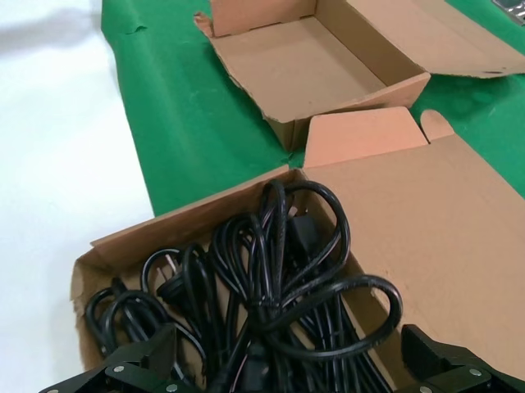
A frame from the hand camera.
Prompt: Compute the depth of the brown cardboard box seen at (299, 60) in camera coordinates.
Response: approximately 0.453 metres

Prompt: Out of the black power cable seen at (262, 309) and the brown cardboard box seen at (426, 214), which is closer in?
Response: the black power cable

